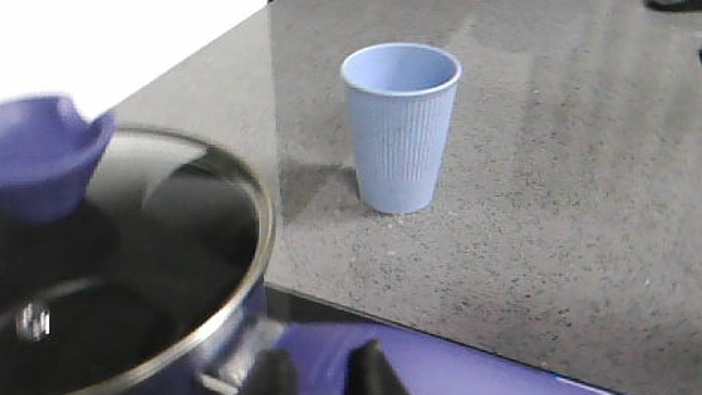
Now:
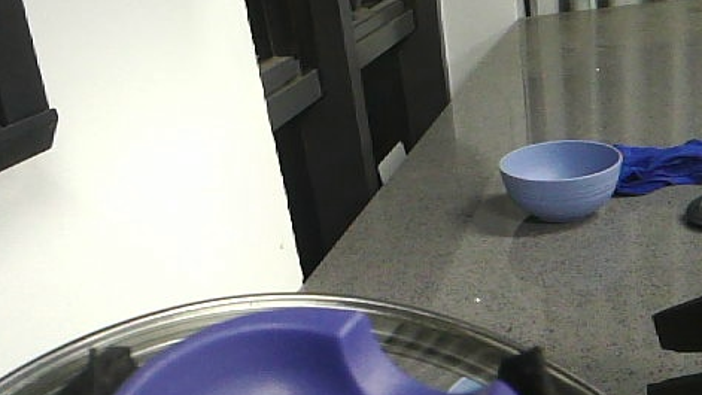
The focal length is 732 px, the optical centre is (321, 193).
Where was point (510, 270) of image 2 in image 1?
[465, 18]
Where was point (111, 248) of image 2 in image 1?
out of view
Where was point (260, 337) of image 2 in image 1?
moved
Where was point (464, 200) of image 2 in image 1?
out of view
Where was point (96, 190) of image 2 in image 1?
out of view
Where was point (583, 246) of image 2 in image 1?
[541, 8]
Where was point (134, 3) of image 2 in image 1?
out of view
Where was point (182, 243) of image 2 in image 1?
out of view
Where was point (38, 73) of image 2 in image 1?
out of view
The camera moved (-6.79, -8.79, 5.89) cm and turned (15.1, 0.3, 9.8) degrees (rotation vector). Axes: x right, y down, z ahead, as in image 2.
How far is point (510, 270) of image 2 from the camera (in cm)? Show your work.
Match in image 1: (465, 18)
Lens distortion: small
Without the rotation = (465, 18) rotated by (-15.1, -0.3, -9.8) degrees = (442, 193)
Disparity in y = 193 - 270 = -77 px
Pixels from centre = 193 - 193 = 0 px
Depth = (focal length · move down - pixels from centre · move ahead) / disparity = (732 · (-8.79) - 0 · 5.89) / (-77) = (-6434.28 - 0) / (-77) = -6434.28 / (-77) = 83.6 cm
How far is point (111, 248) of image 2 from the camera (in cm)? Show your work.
Match in image 1: out of view, so can't triangulate
Depth by eye ≈ 57.4 cm
